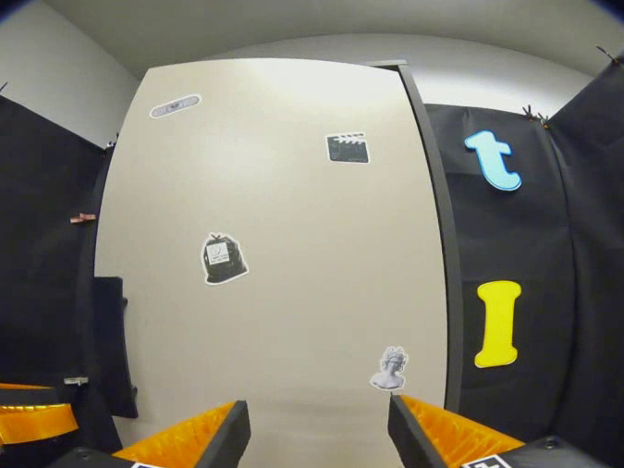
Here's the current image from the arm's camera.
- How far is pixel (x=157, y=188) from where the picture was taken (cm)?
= 29
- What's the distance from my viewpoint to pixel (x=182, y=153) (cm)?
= 30
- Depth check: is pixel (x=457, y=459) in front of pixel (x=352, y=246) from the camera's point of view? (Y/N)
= Y.
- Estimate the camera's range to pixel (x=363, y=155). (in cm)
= 31
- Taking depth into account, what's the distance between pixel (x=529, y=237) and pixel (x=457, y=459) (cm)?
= 94
